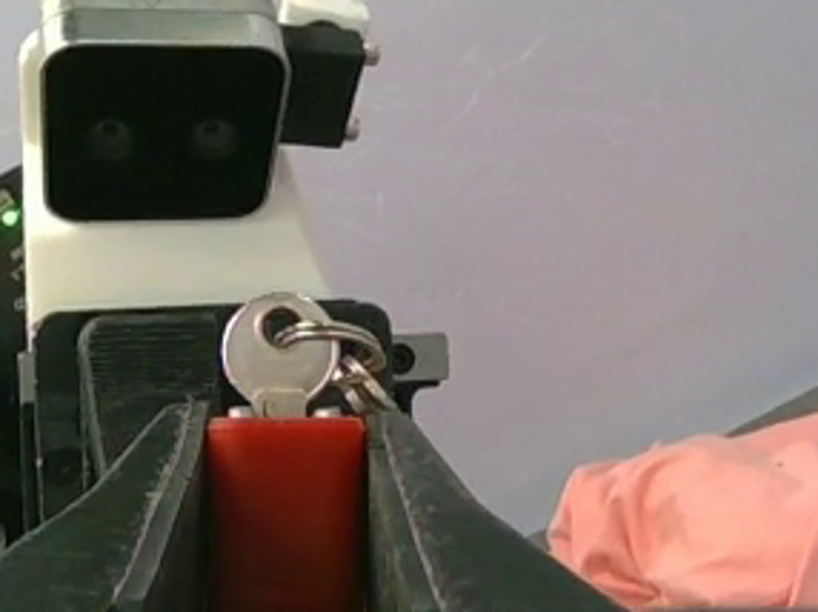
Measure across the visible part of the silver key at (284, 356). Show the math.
Physical span: about 1.5 cm
Endpoints: (238, 311), (319, 391)
Apparent span = sqrt((319 - 238)^2 + (391 - 311)^2) = 114 px
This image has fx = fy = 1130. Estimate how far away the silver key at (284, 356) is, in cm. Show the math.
Distance from the camera = focal length * physical span / apparent span = 1130 * 1.5 / 114 = 14.9 cm
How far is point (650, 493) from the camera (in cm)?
62.9
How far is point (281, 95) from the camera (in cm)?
19.7
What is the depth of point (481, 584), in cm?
8.6
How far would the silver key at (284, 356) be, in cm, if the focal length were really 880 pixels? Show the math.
Distance from the camera = focal length * physical span / apparent span = 880 * 1.5 / 114 = 11.6 cm
